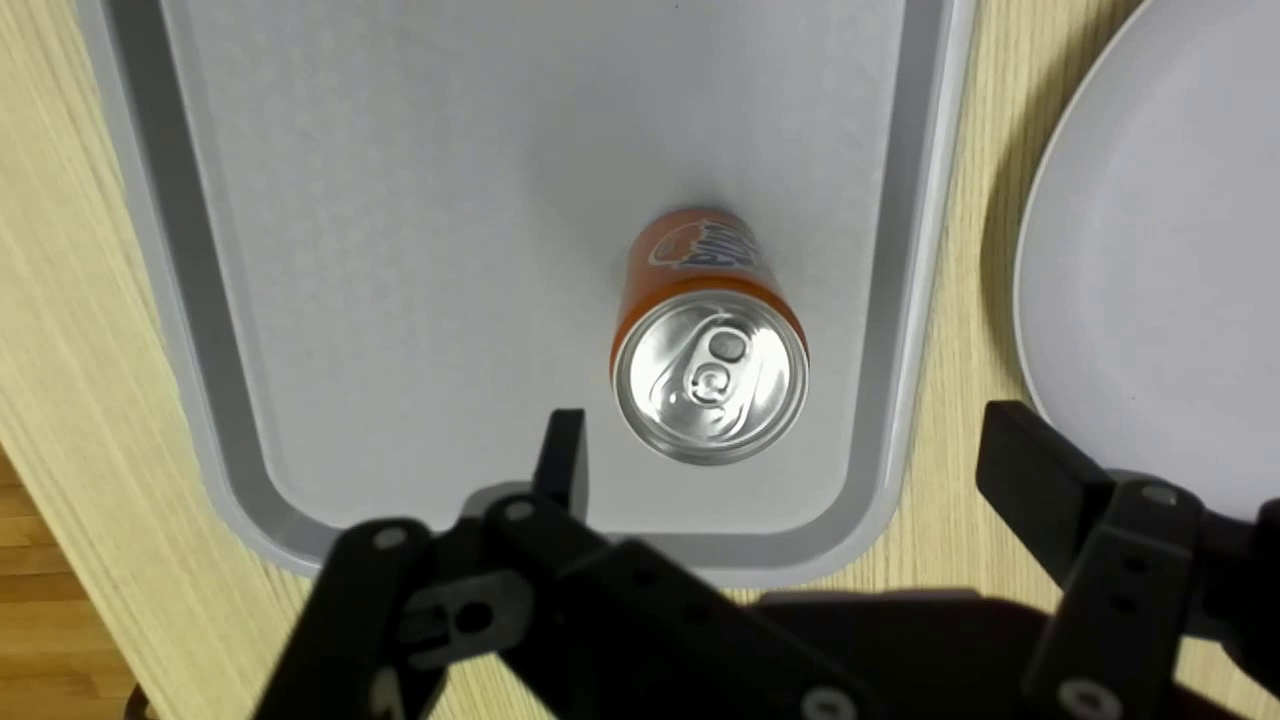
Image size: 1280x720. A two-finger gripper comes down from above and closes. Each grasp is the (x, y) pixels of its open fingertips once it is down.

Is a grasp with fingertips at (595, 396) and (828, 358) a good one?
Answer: Yes

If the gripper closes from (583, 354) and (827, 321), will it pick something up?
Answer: Yes

